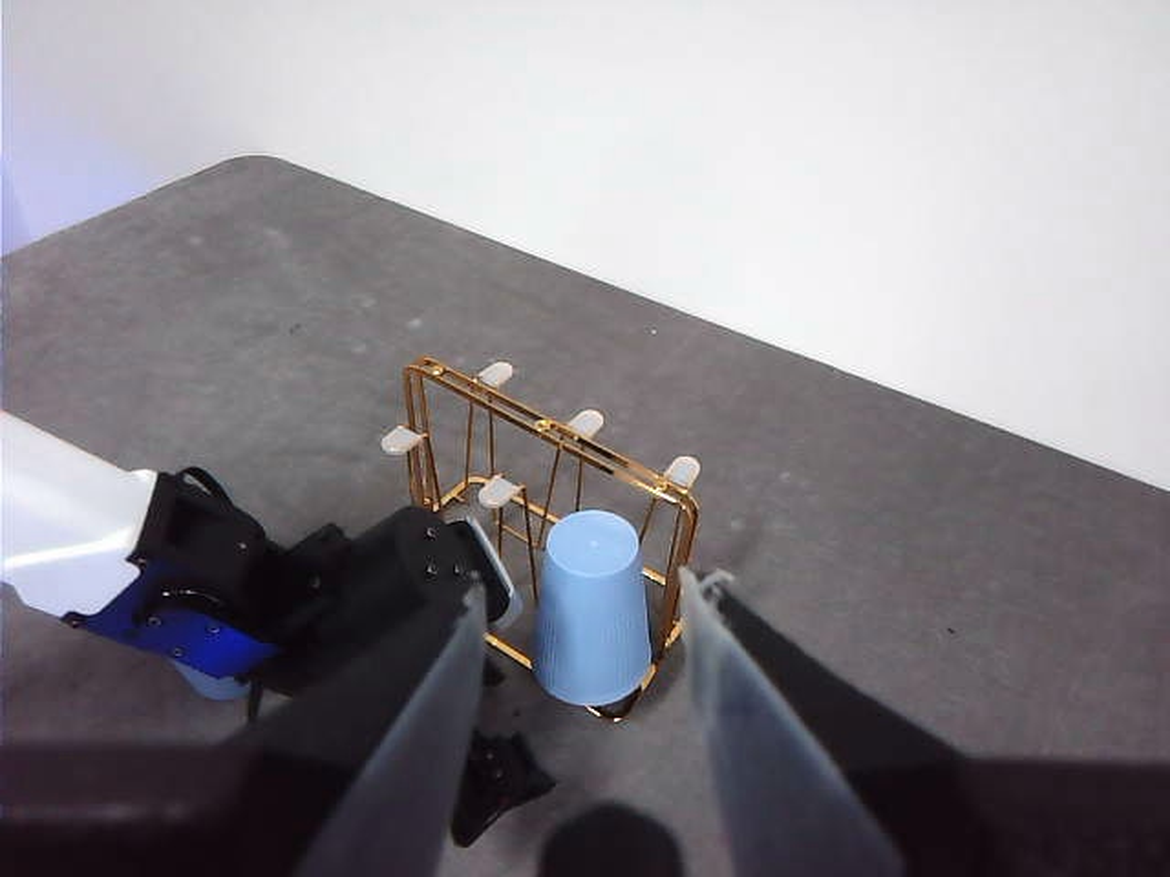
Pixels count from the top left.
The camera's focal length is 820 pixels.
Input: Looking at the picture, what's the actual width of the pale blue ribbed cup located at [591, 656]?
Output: 0.07 m.
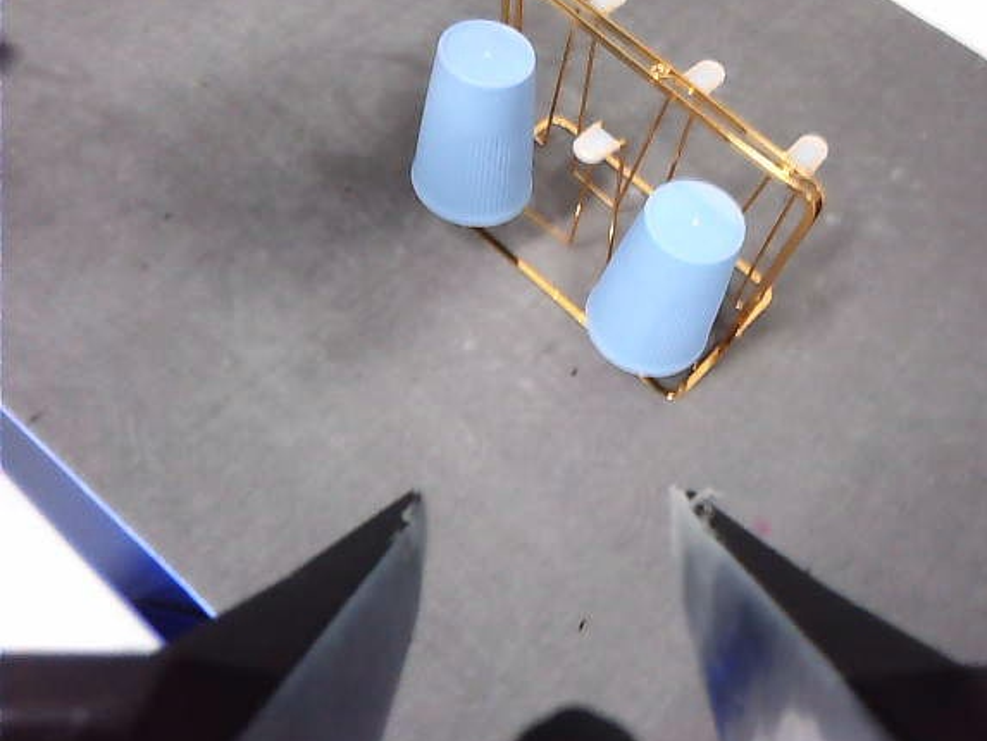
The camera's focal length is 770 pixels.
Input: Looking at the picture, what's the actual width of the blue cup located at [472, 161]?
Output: 0.07 m.
